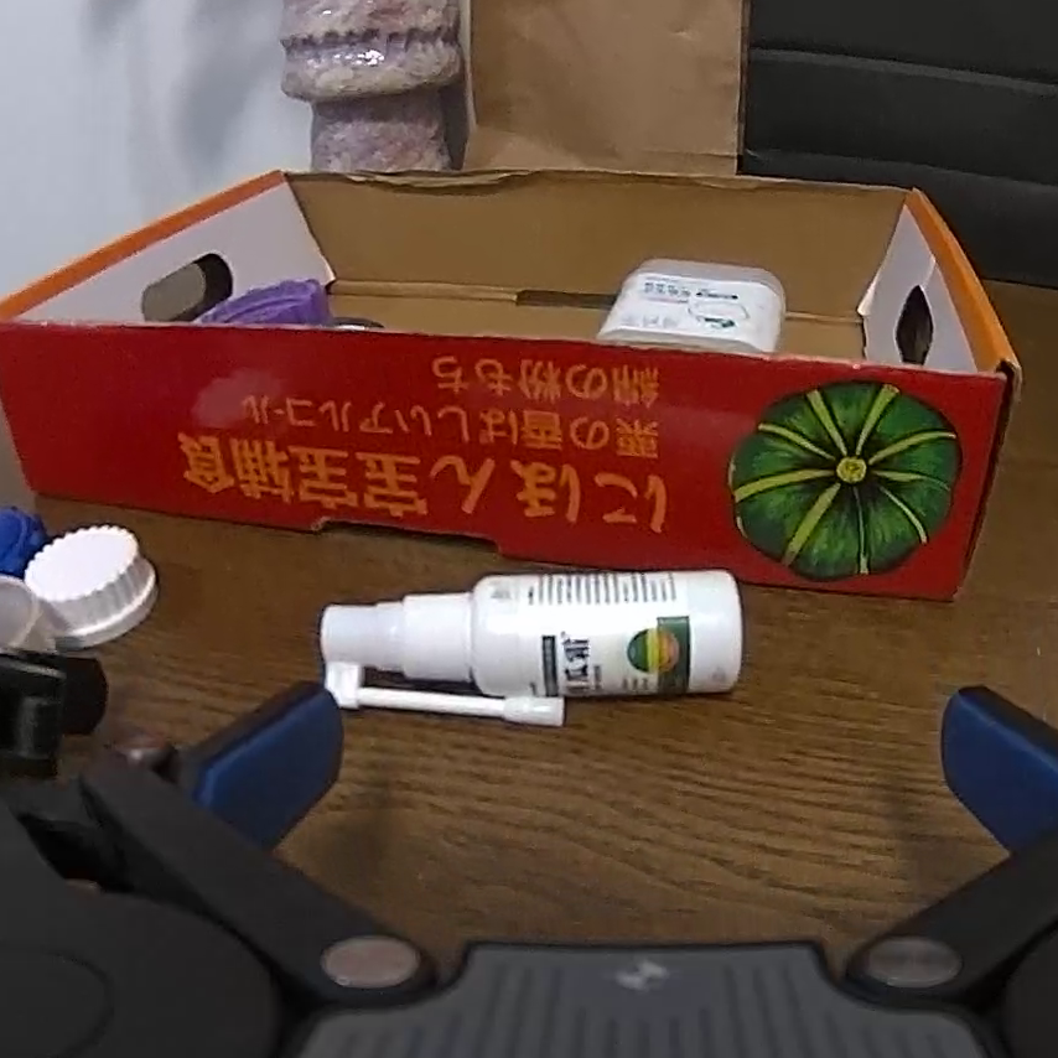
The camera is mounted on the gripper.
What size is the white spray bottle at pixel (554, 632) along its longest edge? 4.0 in
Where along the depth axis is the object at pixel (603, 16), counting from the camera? 22.9 in
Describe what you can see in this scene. A white bottle with a long thin nozzle lies on its side on a brown wooden table, between the open blue-tipped jaws of a dark gripper. Behind it is an open red cardboard box with upside-down writing, holding a purple item and a white container. At the left are a ridged white cap-like object and some other small items, and a dark padded surface is in the background.
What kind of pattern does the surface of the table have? Wood grain
